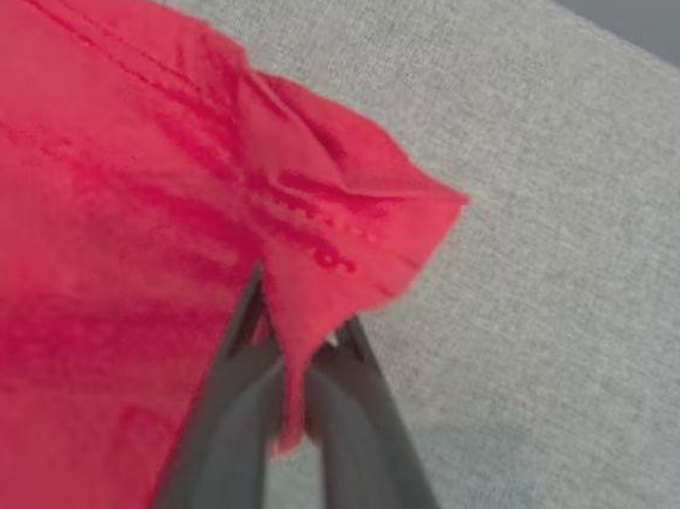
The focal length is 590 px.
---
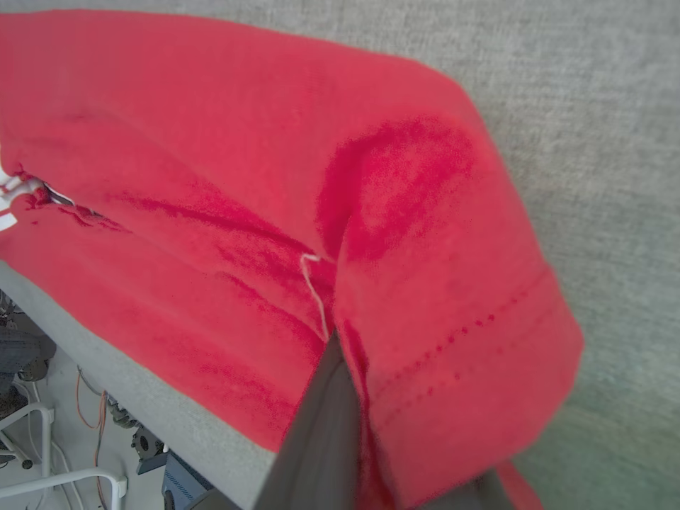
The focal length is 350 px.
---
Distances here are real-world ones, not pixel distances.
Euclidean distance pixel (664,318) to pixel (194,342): 16.0 centimeters
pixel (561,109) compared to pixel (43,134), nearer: pixel (561,109)
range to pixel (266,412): 13.2 centimeters
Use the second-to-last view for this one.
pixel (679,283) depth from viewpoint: 19.9 centimeters
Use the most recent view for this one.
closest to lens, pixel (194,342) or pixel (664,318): pixel (664,318)
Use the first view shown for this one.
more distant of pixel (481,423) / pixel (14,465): pixel (481,423)
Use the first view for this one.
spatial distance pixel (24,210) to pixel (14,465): 6.4 centimeters
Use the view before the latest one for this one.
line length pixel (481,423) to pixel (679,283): 8.1 centimeters
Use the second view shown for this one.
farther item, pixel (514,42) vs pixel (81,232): pixel (81,232)
